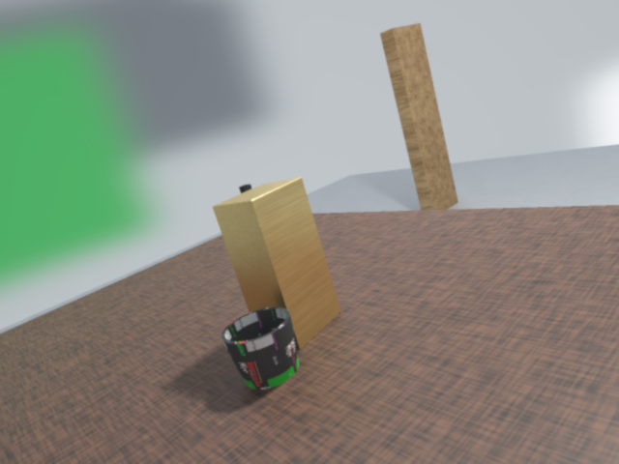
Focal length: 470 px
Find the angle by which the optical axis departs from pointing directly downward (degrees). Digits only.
76
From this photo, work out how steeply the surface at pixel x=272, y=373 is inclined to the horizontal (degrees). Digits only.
81
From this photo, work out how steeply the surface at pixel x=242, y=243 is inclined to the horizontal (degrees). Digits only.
90
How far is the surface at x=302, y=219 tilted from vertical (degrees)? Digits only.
0
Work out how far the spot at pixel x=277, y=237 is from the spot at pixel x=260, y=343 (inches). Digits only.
4.4
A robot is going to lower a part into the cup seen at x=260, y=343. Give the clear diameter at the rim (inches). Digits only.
2.5
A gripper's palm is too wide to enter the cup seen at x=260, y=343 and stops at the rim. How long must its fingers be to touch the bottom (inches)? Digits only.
2.0
